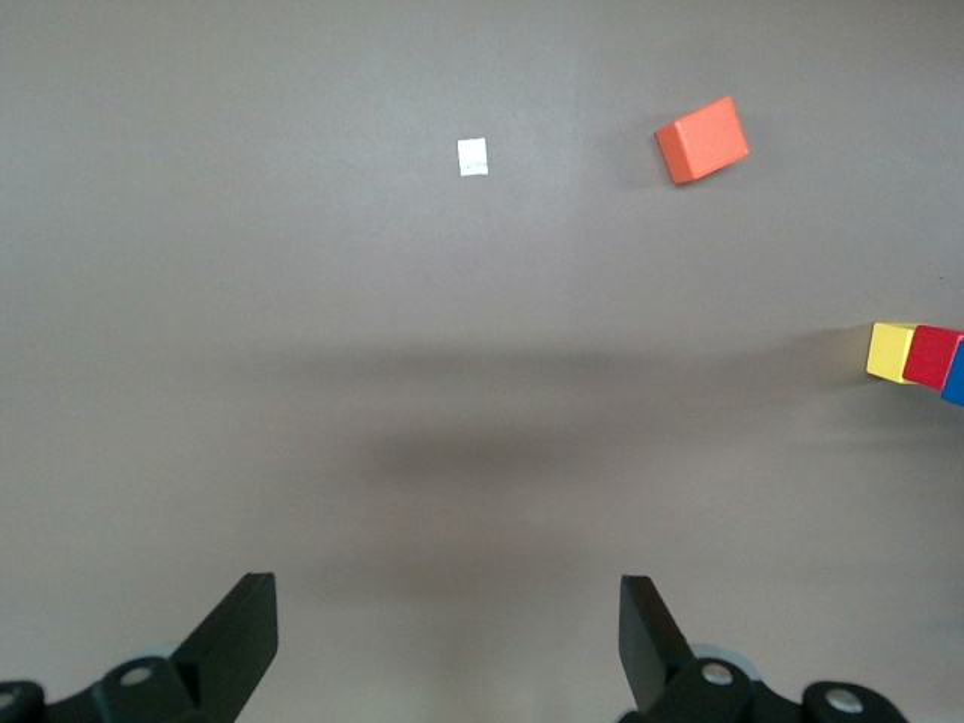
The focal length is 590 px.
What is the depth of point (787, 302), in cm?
54.7
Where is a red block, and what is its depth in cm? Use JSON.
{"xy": [936, 345], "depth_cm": 48.3}
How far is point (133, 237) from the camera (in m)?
0.510
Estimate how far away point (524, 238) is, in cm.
52.3
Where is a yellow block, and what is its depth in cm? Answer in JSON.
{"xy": [892, 339], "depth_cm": 53.2}
